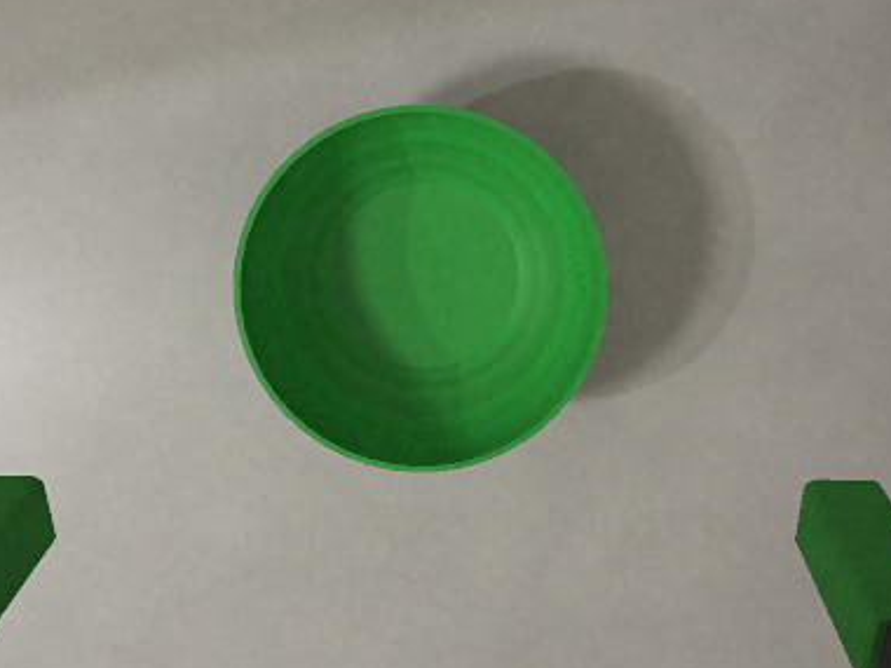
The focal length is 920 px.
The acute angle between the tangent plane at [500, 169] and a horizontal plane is 49°.
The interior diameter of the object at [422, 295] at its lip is 9.7 cm.
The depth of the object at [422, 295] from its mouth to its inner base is 3.5 cm.
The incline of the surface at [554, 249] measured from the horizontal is 49°.
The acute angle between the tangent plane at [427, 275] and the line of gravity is 90°.
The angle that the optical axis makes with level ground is 78°.
